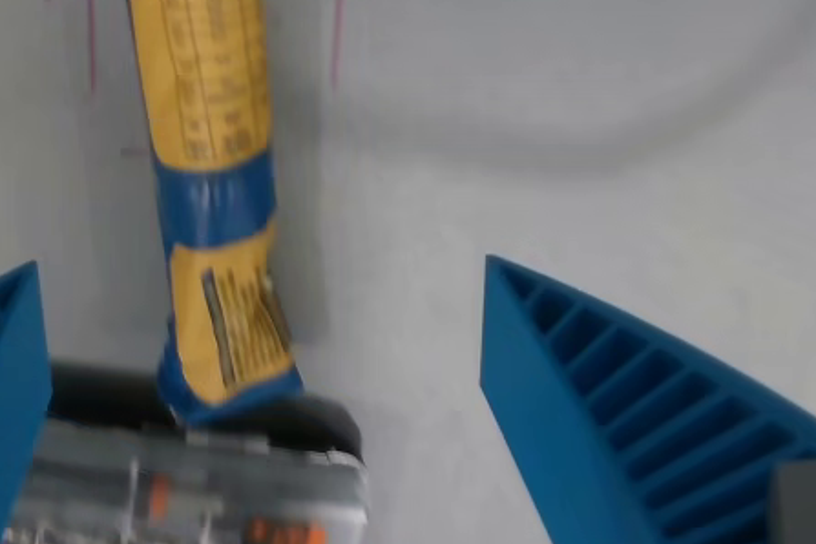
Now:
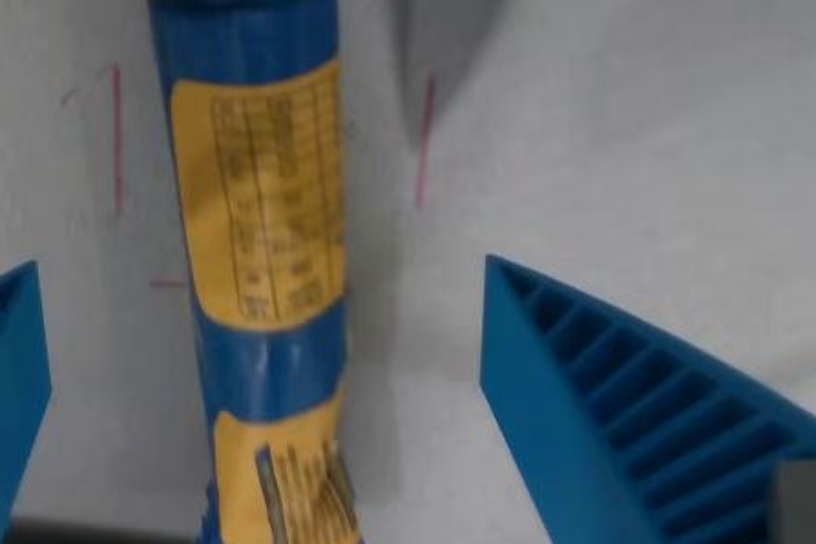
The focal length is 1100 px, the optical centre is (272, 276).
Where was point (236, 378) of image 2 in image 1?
[185, 212]
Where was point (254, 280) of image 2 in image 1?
[195, 127]
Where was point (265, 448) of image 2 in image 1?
[209, 271]
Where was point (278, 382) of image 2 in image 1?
[217, 213]
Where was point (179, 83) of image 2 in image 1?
out of view
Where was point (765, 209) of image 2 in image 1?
[612, 85]
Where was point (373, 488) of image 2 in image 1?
[306, 329]
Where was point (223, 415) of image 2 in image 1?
[177, 247]
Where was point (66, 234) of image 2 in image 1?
[51, 110]
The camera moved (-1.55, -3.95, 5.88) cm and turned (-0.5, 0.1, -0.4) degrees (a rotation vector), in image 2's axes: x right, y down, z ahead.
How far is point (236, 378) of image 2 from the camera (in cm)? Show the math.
Match in image 1: (185, 212)
Lens distortion: small
Corrected for the turn = (185, 212) rotated by (0.5, -0.1, 0.4) degrees = (184, 202)
Disparity in y = 202 - 378 = -176 px
Pixels from centre = 202 - 276 = -74 px
Depth = (focal length * move down - pixels from centre * move ahead) / disparity = (1100 * (-3.95) - (-74) * 5.88) / (-176) = (-4345 - (-435.12)) / (-176) = -3909.88 / (-176) = 22.2 cm
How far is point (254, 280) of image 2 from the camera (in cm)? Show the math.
Match in image 1: (195, 127)
Lens distortion: small
Corrected for the turn = (195, 127) rotated by (0.5, -0.1, 0.4) degrees = (194, 117)
Disparity in y = 117 - 280 = -163 px
Pixels from centre = 117 - 276 = -159 px
Depth = (focal length * move down - pixels from centre * move ahead) / disparity = (1100 * (-3.95) - (-159) * 5.88) / (-163) = (-4345 - (-934.92)) / (-163) = -3410.08 / (-163) = 20.9 cm
